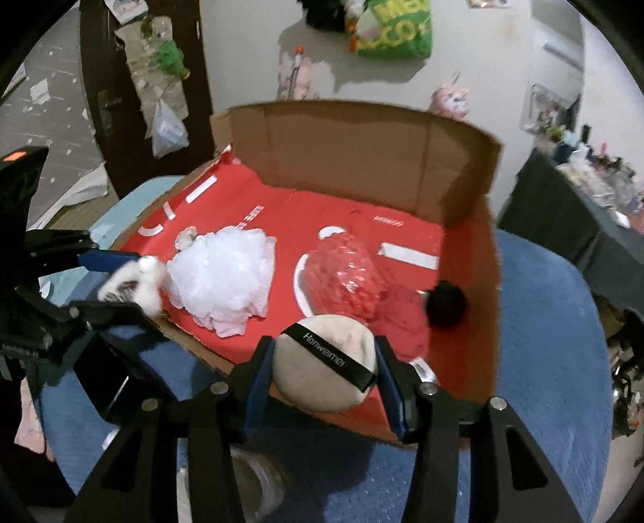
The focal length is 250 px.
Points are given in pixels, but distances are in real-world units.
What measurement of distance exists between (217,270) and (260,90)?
1.38 meters

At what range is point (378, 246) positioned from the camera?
26.2 centimetres

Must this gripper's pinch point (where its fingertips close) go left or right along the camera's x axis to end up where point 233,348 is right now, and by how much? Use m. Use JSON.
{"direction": "left", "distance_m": 0.073}

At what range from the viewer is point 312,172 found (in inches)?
12.18

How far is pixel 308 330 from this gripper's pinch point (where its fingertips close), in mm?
18

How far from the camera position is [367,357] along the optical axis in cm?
10.4

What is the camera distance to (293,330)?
4.67 inches

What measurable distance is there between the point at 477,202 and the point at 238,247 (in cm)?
24.5

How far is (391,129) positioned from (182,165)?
4.707ft

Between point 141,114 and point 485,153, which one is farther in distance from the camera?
point 141,114

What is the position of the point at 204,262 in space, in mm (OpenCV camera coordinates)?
(-87, -12, 167)

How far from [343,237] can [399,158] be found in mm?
133

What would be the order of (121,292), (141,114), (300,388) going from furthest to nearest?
1. (141,114)
2. (121,292)
3. (300,388)

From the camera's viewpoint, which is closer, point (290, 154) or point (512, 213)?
point (290, 154)

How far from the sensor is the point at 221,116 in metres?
0.28

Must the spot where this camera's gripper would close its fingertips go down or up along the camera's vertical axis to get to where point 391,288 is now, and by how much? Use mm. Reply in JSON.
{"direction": "up", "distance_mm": 29}

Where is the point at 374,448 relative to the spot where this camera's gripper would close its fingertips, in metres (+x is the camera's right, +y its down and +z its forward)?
(0.034, 0.078, 0.007)

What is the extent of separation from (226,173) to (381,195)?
0.733 ft

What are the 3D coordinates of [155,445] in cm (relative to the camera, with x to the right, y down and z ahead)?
(-4.8, 4.8, 4.6)

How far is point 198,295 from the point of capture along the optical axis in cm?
16.2

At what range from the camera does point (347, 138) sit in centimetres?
25.6

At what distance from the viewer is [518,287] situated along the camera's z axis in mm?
217

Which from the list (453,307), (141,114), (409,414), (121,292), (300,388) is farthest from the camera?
(141,114)

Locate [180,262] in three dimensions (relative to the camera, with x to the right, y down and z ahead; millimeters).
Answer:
(-110, -13, 168)

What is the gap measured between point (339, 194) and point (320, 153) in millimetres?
63

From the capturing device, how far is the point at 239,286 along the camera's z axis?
0.17 m
